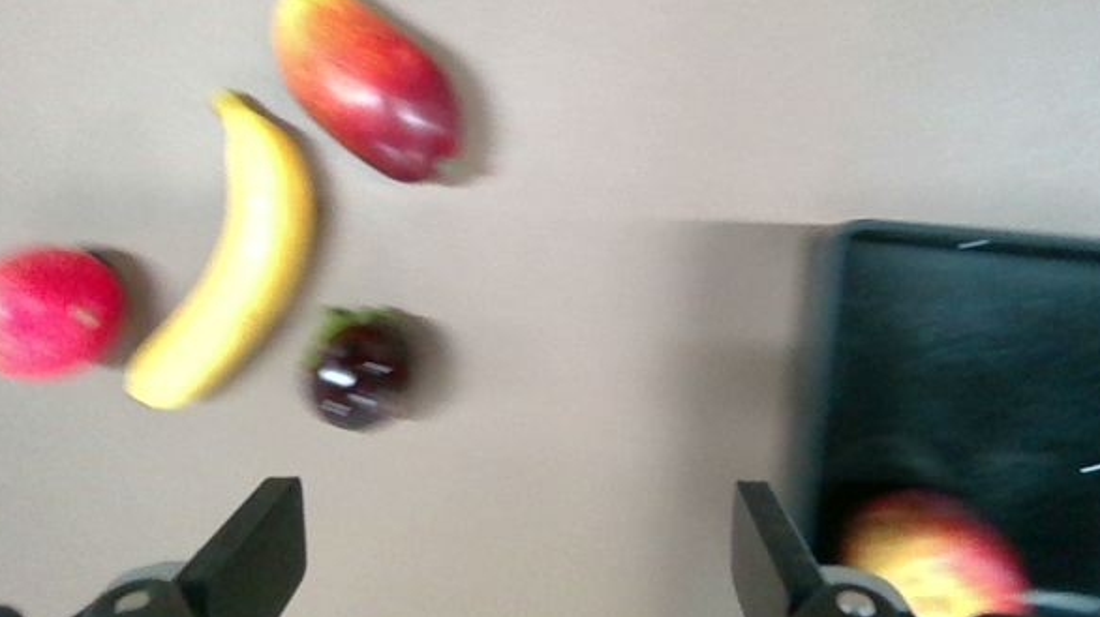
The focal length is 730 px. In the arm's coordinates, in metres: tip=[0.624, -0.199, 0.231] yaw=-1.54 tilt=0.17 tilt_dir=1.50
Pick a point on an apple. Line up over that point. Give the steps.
Apple: pixel (42, 306)
Spot straight below the gripper: (620, 327)
Offset right in the image ≈ -0.307 m
Offset up in the image ≈ 0.017 m
Image right, in the arm's axes = (cos(yaw), sin(yaw)) = (cos(-1.54), sin(-1.54)) = (0.031, -1.000)
Image up, in the arm's axes = (-sin(yaw), cos(yaw)) = (1.000, 0.031)
Move = offset right · image right + offset up · image up = -0.307 · (0.031, -1.000) + 0.017 · (1.000, 0.031) = (0.007, 0.308) m
Goal = tip + move = (0.624, -0.199) + (0.007, 0.308) = (0.631, 0.109) m
Distance to move = √(0.007² + 0.308²) = 0.308 m
Lined up before the move (within 0.02 m)? 0.308 ≥ 0.02, so no
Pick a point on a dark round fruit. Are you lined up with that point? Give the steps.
Dark round fruit: pixel (359, 376)
Spot straight below the gripper: (620, 327)
Offset right in the image ≈ -0.128 m
Offset up in the image ≈ -0.018 m
Image right, in the arm's axes = (cos(yaw), sin(yaw)) = (cos(-1.54), sin(-1.54)) = (0.031, -1.000)
Image up, in the arm's axes = (-sin(yaw), cos(yaw)) = (1.000, 0.031)
Move = offset right · image right + offset up · image up = -0.128 · (0.031, -1.000) + (-0.018) · (1.000, 0.031) = (-0.022, 0.127) m
Goal = tip + move = (0.624, -0.199) + (-0.022, 0.127) = (0.602, -0.072) m
Distance to move = √((-0.022)² + 0.127²) = 0.129 m
Lined up (within 0.02 m)? 0.129 ≥ 0.02, so no
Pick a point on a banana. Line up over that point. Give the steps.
Banana: pixel (243, 293)
Spot straight below the gripper: (620, 327)
Offset right in the image ≈ -0.199 m
Offset up in the image ≈ 0.022 m
Image right, in the arm's axes = (cos(yaw), sin(yaw)) = (cos(-1.54), sin(-1.54)) = (0.031, -1.000)
Image up, in the arm's axes = (-sin(yaw), cos(yaw)) = (1.000, 0.031)
Move = offset right · image right + offset up · image up = -0.199 · (0.031, -1.000) + 0.022 · (1.000, 0.031) = (0.016, 0.200) m
Goal = tip + move = (0.624, -0.199) + (0.016, 0.200) = (0.640, 0.001) m
Distance to move = √(0.016² + 0.200²) = 0.201 m
Lined up before the move (within 0.02 m)? 0.201 ≥ 0.02, so no
